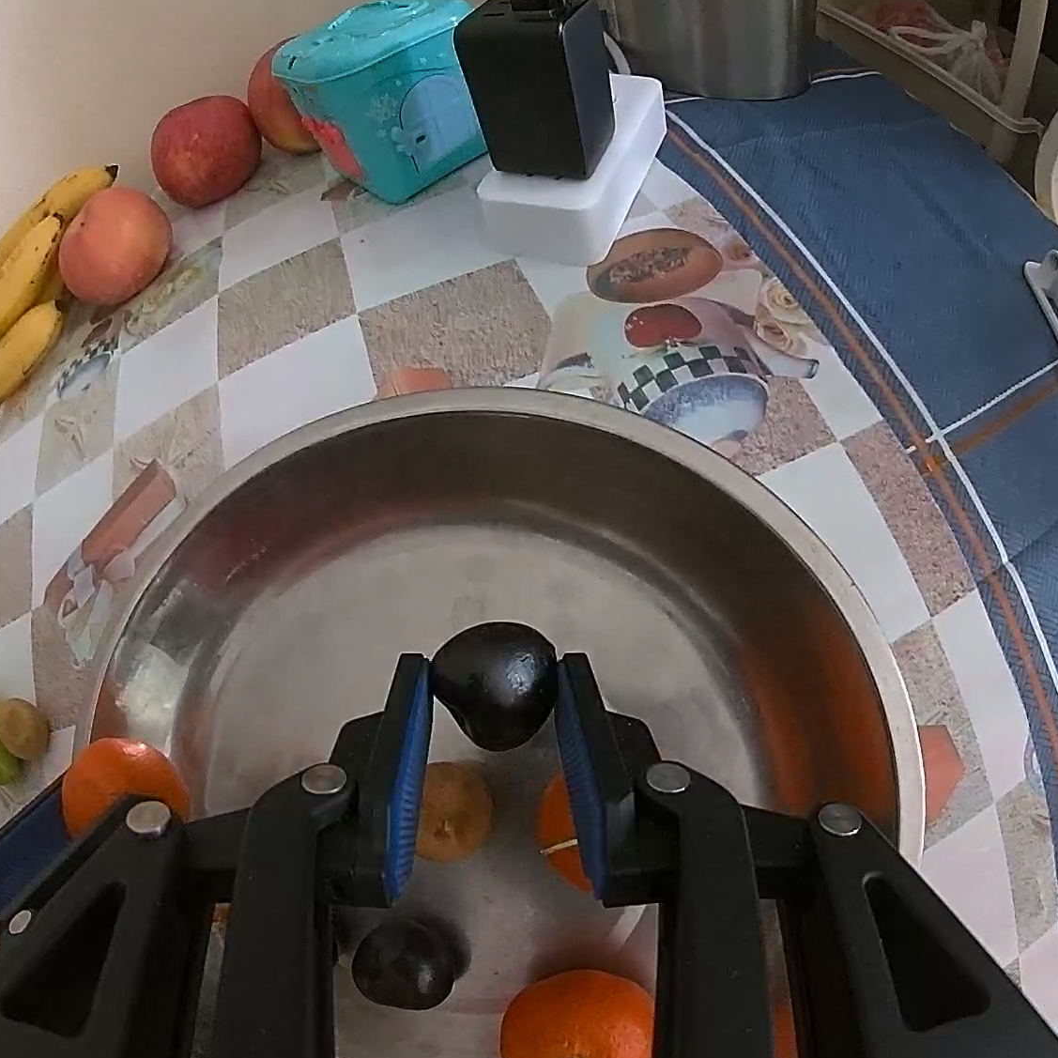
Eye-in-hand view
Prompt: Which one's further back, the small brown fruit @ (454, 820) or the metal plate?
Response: metal plate

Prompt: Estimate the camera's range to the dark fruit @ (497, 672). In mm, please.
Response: 109

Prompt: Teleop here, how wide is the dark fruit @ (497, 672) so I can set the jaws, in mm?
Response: 25

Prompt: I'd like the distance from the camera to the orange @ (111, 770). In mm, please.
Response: 111

